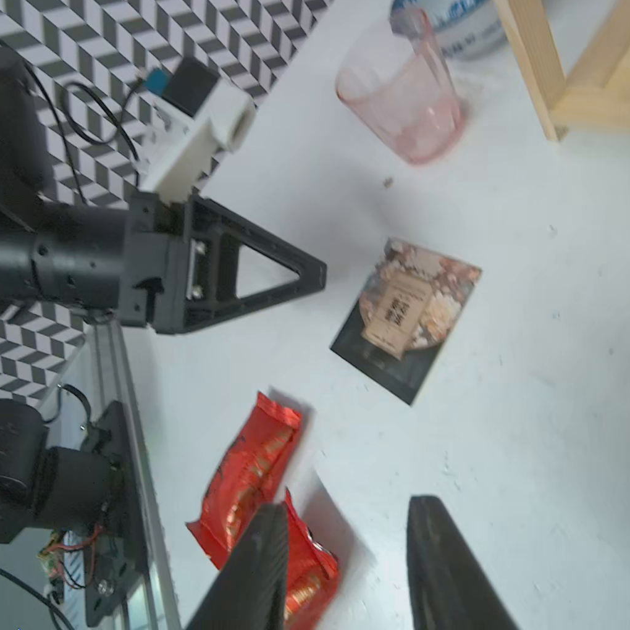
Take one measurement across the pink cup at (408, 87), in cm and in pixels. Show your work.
Actual size: about 6.7 cm
Opposite edges: (351, 109), (449, 73)
Size in pixels = sqrt((449 - 351)^2 + (109 - 73)^2) = 104 px
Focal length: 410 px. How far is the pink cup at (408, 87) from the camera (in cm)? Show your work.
Depth = focal length * actual size / size in pixels = 410 * 6.7 / 104 = 26.4 cm
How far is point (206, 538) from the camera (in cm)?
27.2
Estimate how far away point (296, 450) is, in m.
0.274
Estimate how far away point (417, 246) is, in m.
0.281
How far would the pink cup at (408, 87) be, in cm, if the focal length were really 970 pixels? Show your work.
Depth = focal length * actual size / size in pixels = 970 * 6.7 / 104 = 62.5 cm
